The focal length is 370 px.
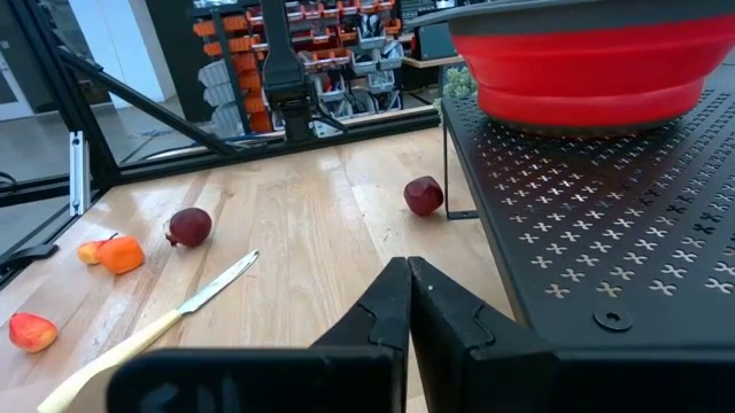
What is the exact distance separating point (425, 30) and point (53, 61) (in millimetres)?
2021

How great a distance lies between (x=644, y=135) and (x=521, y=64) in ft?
0.308

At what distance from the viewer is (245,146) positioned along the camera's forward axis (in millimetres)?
741

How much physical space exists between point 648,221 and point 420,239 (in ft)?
0.870

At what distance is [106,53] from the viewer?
4173 mm

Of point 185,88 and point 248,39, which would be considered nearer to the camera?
point 248,39

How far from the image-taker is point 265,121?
9.042ft

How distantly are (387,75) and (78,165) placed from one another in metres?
1.964

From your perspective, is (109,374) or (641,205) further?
(109,374)

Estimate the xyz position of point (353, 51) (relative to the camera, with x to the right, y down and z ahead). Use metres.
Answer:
(-0.098, -0.980, 2.280)

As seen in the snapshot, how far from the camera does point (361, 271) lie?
0.368 m

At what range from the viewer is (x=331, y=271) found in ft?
1.227

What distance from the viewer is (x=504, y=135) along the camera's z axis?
10.28 inches

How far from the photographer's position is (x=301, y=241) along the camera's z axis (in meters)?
0.432

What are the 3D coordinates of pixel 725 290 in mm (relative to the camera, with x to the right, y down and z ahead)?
(110, 25, 113)

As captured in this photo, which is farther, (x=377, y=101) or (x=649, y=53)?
(x=377, y=101)

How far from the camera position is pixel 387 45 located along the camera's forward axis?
225.5 cm

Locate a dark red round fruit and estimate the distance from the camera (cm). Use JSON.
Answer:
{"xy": [424, 194], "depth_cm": 42.5}
